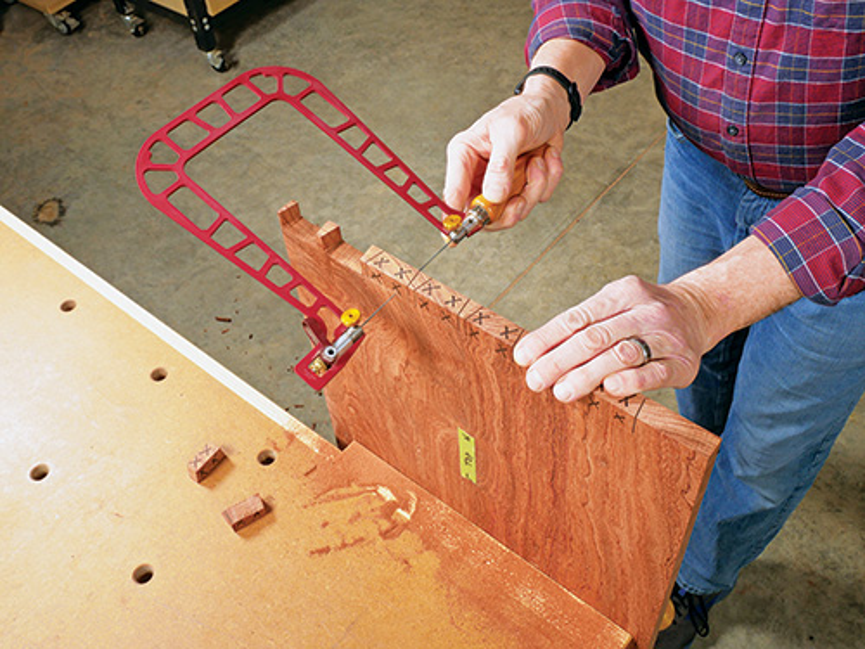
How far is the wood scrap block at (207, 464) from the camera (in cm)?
126.4
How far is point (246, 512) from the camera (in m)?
1.208
